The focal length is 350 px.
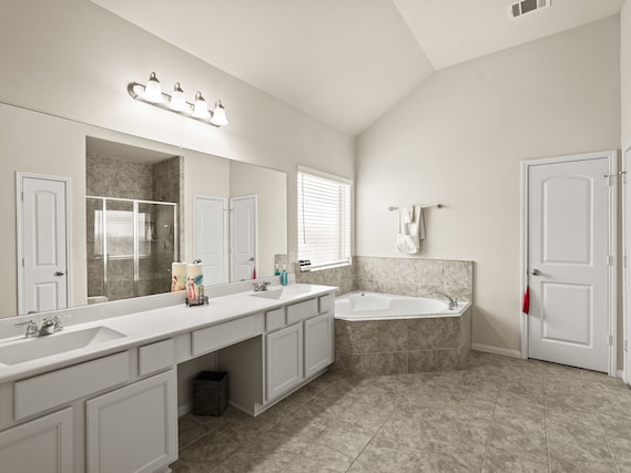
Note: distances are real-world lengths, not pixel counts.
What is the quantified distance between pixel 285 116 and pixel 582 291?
3.22 m

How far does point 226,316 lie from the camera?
2025mm

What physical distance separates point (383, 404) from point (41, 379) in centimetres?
215

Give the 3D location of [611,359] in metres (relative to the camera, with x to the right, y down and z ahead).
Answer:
(2.61, 1.09, 3.18)

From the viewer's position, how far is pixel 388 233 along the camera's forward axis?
171 inches

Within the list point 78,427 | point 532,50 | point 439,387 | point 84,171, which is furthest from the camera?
point 532,50

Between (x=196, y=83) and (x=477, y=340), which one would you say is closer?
(x=196, y=83)

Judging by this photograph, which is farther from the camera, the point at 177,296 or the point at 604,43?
the point at 604,43

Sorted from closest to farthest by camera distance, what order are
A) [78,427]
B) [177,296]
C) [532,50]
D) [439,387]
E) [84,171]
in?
[78,427] < [84,171] < [177,296] < [439,387] < [532,50]

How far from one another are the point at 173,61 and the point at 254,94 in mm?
797

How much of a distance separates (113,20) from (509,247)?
3.82 meters

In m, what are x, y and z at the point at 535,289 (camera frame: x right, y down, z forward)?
(2.16, 0.53, 3.52)

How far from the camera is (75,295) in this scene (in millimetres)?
1795

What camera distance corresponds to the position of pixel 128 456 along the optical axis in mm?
1553

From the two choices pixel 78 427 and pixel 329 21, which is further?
pixel 329 21

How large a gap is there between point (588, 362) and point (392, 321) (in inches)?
73.1

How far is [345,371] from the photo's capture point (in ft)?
10.2

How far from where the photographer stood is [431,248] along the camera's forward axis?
13.3ft

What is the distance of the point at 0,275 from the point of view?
5.06 feet

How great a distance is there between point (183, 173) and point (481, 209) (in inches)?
119

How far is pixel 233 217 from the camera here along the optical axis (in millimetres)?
2727

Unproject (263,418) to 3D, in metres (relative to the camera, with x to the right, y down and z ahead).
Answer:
(-0.36, 1.25, 2.36)

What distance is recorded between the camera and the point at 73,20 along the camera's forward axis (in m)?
1.80
